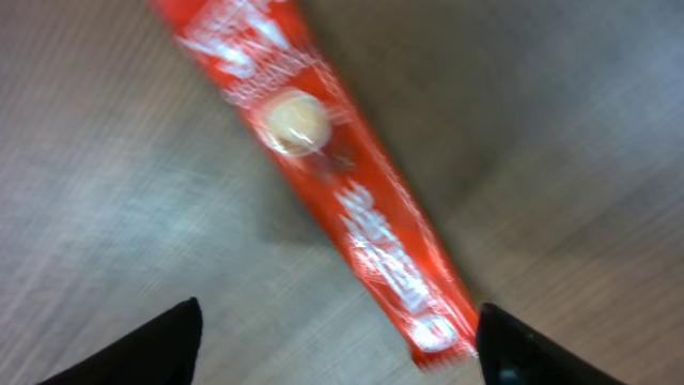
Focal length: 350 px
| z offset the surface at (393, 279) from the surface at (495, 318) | 31 mm. |
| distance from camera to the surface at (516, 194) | 114 mm. |
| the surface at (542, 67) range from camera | 101 mm. |
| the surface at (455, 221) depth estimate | 118 mm. |
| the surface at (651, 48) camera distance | 98 mm. |
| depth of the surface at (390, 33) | 100 mm. |
